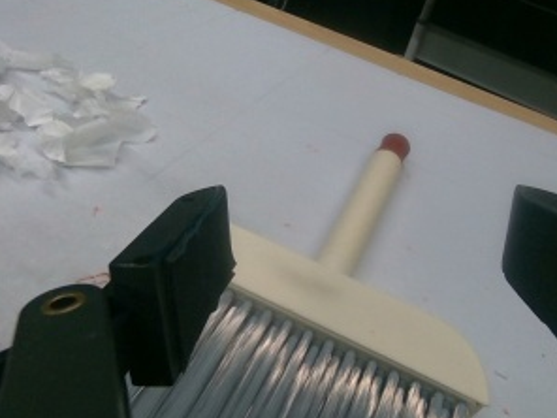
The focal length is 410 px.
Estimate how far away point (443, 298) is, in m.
0.223
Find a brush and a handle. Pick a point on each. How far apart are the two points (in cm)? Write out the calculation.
Brush: pixel (320, 354), depth ≈ 17.9 cm
Handle: pixel (341, 251), depth ≈ 22.8 cm
Offset in the image plane ≈ 4.0 cm
Depth offset = 22.8 − 17.9 = 4.9 cm
Distance = √(offset in the image plane² + depth offset²) = √(4.0² + 4.9²) = 6.3 cm
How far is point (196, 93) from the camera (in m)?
0.318
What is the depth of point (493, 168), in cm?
33.5
